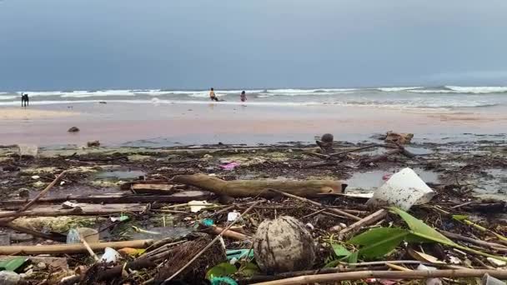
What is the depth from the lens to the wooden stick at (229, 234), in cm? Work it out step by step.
Opposite edges: (209, 228), (249, 240)
Actual size parallel to the image plane ≈ 35.9 cm
Size in the image = √((249 - 209)² + (240 - 228)²) = 42 px
Focal length ≈ 470 px
Distance = focal length × actual size / size in the image = 470 × 35.9 / 42 = 401.7 cm
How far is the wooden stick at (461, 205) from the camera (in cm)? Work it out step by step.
Opposite edges: (450, 208), (472, 201)
Actual size parallel to the image plane ≈ 25.1 cm
Size in the image = √((472 - 450)² + (208 - 201)²) = 23 px
Distance = focal length × actual size / size in the image = 470 × 25.1 / 23 = 512.9 cm
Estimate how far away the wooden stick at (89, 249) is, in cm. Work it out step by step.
Opposite edges: (79, 236), (98, 261)
Actual size parallel to the image plane ≈ 25.3 cm
Size in the image = √((98 - 79)² + (261 - 236)²) = 31 px
Distance = focal length × actual size / size in the image = 470 × 25.3 / 31 = 383.6 cm
